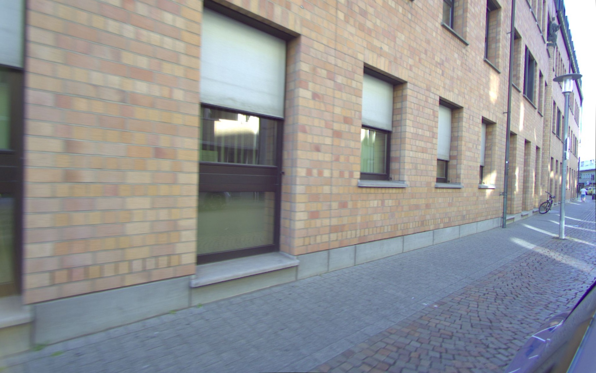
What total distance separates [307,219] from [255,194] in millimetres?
879

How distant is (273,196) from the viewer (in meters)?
4.88

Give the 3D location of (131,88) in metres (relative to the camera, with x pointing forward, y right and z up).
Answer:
(3.08, -1.63, 0.91)

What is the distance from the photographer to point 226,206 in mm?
4393

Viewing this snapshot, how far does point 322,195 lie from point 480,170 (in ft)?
22.6

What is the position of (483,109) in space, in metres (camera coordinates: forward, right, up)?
(9.31, 5.72, 2.12)

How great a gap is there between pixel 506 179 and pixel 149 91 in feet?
39.1

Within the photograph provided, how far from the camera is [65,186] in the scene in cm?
273

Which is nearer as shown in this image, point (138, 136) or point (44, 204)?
point (44, 204)

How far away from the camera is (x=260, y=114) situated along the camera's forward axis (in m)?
4.60

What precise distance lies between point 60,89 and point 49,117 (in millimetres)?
254

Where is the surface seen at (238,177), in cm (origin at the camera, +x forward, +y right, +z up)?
(428, -77, 7)

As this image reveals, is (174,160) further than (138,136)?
Yes

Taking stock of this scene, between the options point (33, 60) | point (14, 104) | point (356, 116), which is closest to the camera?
point (33, 60)

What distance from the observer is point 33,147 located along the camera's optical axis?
2.57 metres

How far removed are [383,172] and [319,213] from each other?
2446 mm

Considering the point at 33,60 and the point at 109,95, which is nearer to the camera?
the point at 33,60

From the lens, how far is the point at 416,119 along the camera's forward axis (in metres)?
6.68

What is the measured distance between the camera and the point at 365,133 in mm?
6474

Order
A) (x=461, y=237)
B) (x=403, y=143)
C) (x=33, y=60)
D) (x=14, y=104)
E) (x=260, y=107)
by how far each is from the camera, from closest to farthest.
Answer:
1. (x=33, y=60)
2. (x=14, y=104)
3. (x=260, y=107)
4. (x=403, y=143)
5. (x=461, y=237)

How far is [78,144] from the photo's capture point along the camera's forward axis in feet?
9.14

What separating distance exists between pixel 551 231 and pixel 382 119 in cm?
824

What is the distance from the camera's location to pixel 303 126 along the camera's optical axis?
4.56m
